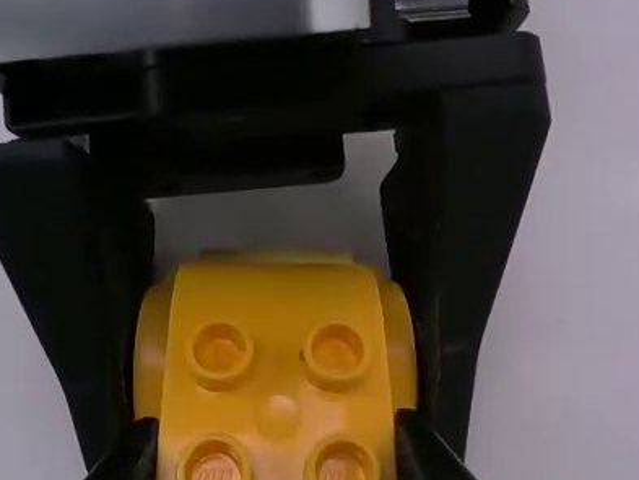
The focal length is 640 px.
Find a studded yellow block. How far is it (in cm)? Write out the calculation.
Location: (275, 360)
Opposite edges: (160, 427), (392, 427)
Size in pixels = 392 - 160 = 232 px
Real size ≈ 3.2 cm
Depth = focal length · real size / size in pixels = 640 · 3.2 / 232 = 8.8 cm
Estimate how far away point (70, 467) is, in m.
0.142
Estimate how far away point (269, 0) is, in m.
0.068
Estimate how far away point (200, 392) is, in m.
0.089
